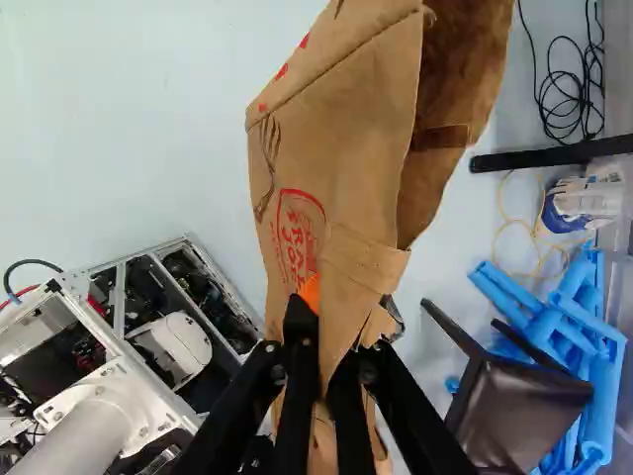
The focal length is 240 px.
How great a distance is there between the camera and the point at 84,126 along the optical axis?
848mm

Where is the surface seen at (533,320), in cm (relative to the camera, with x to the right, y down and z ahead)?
(90.1, 31.4, 100.6)

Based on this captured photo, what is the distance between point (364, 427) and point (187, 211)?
1039mm

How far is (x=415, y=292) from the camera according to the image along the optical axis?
1086 mm

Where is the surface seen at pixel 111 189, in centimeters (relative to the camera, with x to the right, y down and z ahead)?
(-81.9, -22.2, 89.9)

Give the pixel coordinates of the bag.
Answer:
(341, 147)

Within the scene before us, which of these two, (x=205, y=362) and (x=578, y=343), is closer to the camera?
(x=205, y=362)

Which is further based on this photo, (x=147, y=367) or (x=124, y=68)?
(x=124, y=68)

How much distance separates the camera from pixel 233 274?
100.6 cm

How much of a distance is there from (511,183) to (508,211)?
11.8 cm

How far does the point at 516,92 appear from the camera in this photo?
3.021 feet

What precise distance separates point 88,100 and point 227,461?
126.7 centimetres

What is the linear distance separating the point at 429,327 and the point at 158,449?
1.073 metres

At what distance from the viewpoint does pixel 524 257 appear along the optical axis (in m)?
1.082

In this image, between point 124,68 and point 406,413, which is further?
point 124,68

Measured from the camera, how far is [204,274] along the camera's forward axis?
0.897 m

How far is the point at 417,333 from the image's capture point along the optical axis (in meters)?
1.135

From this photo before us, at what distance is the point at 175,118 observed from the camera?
34.15 inches
